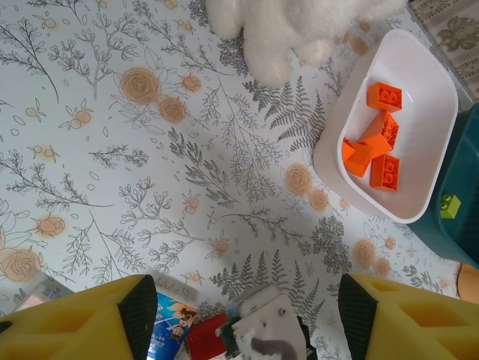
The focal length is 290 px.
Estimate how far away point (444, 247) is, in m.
0.41
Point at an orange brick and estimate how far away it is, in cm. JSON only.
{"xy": [379, 136], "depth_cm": 38.8}
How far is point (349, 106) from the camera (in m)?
0.34
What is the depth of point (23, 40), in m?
0.27
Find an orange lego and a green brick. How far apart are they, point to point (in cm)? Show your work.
Orange lego: pixel (385, 97), depth: about 42.4 cm
Green brick: pixel (450, 202), depth: about 44.3 cm
Difference across the image: about 19.1 cm
Depth difference = 44.3 - 42.4 = 1.9 cm
Straight-line distance = sqrt(difference across the image^2 + depth difference^2) = sqrt(19.1^2 + 1.9^2) = 19.2 cm
